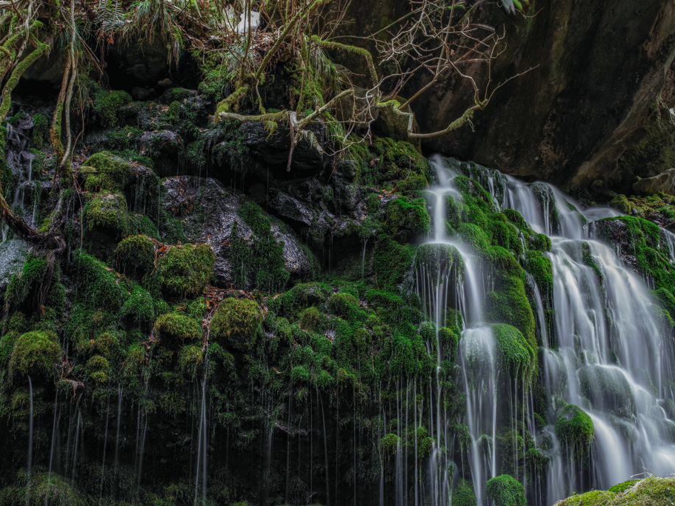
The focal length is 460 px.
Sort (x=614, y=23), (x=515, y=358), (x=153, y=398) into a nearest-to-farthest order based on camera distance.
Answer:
(x=153, y=398)
(x=515, y=358)
(x=614, y=23)

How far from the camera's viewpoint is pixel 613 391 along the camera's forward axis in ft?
19.2

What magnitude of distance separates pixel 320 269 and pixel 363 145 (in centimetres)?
280

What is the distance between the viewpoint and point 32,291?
4.49 m

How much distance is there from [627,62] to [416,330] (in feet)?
26.6

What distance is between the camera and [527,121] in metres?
10.5

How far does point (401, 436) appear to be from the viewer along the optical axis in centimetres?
487

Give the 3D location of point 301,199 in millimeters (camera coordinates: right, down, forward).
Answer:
(-566, -829, 7109)

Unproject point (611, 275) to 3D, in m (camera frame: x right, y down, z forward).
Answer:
(4.58, 0.37, 7.74)

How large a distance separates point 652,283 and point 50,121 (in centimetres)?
1021

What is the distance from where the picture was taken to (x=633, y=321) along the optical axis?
725 centimetres

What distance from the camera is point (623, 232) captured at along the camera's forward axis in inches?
342

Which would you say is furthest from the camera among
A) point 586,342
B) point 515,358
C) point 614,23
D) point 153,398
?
point 614,23

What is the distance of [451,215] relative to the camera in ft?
23.5

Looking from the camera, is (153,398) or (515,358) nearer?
(153,398)

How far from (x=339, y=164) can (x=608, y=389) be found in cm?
501

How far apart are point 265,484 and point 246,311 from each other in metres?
1.80

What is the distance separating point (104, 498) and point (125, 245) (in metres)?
2.60

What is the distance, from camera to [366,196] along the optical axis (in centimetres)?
760

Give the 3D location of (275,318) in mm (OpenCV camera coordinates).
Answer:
(-724, 766, 5309)

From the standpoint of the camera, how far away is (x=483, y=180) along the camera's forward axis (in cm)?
977

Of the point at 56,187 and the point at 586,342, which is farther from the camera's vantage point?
the point at 586,342

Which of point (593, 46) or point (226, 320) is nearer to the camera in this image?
point (226, 320)
